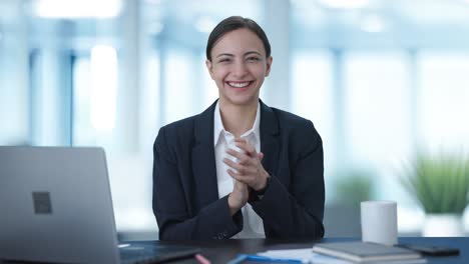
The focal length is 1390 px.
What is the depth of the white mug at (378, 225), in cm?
308.1
